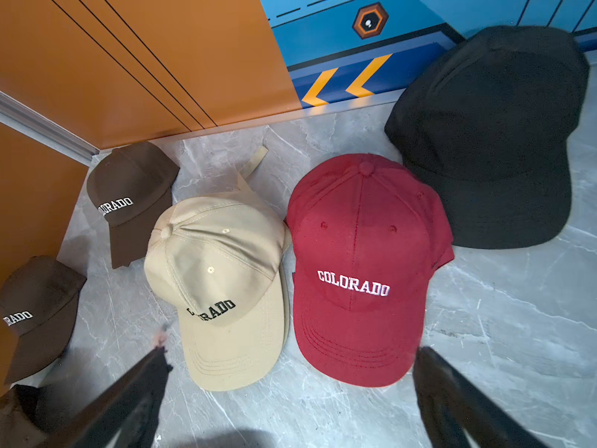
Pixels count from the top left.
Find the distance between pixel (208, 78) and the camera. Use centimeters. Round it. 44 cm
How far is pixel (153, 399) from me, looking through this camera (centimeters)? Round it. 9 cm
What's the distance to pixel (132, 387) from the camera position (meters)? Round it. 0.07 m
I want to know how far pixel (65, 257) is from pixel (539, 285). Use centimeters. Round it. 86 cm
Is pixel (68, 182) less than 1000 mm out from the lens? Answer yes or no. Yes
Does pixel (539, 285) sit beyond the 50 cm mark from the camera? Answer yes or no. No
